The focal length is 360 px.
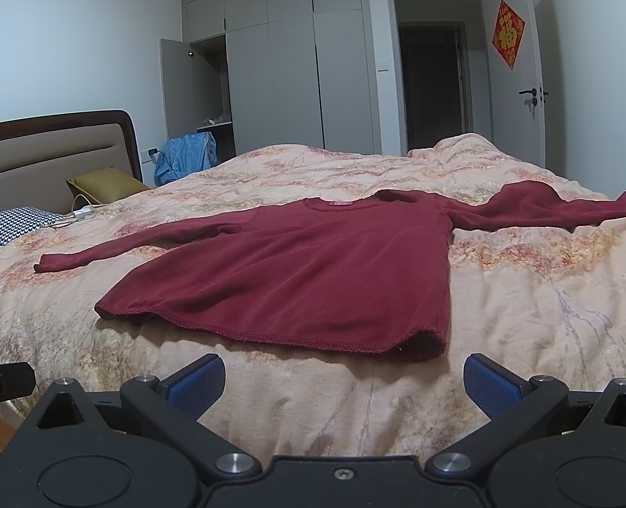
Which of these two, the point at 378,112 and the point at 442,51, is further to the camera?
the point at 442,51

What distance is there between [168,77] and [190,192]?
2.363 metres

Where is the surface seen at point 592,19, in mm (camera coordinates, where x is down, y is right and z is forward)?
(-1500, 1677, 1447)

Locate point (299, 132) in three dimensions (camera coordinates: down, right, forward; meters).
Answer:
(-1.065, -0.132, 3.130)

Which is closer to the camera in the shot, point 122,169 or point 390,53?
point 122,169

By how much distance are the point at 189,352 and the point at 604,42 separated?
252.0 cm

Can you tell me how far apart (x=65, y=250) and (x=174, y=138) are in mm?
2707

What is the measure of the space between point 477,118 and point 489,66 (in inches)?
52.57

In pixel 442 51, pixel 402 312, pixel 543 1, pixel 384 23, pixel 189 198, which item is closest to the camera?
pixel 402 312

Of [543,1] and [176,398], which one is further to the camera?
[543,1]

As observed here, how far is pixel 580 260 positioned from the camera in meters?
0.369

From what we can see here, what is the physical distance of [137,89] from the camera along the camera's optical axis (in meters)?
2.570

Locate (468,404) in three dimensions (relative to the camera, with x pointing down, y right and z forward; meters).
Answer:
(0.109, 0.111, 0.236)

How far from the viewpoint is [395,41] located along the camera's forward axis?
106.61 inches

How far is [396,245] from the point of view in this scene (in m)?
0.449

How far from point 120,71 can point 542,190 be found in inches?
114.94

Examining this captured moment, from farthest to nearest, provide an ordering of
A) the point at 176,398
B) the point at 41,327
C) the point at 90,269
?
the point at 90,269, the point at 41,327, the point at 176,398

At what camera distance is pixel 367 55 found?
2.793 m

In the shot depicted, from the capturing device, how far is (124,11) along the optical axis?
224.2 centimetres

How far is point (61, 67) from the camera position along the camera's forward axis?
1.778 metres

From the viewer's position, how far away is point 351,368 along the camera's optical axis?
0.943 feet

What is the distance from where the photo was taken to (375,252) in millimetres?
444

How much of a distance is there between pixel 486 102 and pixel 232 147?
2850 millimetres
